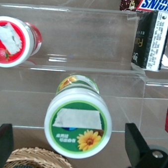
tool tip to the green gum at [77, 120], distance please
[inches]

0.4 in.

Along the approach direction, how far is the red gum at [8, 40] past the fingertips?
A: 2.2 in
B: 3.5 in

A

Work out how far left or right the red gum at [8, 40] is from the claw.
A: 2.7 in right
B: 2.7 in left

B

Looking at the wrist camera feed, what's the up/down separation between the red gum at [8, 40] and the gripper's pointing line?
A: 2.6 in down
B: 2.6 in up

B

